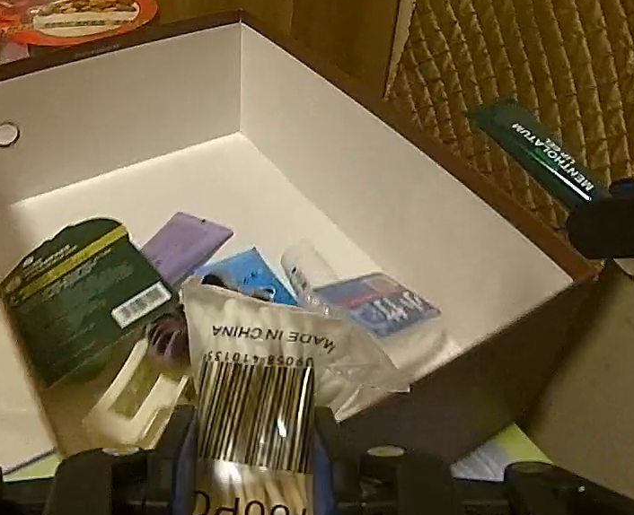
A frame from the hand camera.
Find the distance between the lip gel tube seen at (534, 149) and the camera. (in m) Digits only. 0.225
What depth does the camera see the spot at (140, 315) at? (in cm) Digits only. 35.5
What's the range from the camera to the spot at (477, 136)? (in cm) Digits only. 82.9
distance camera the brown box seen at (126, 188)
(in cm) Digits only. 49.8
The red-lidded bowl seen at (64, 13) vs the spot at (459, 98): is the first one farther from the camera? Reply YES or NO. NO
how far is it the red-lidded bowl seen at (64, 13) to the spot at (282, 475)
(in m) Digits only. 0.516
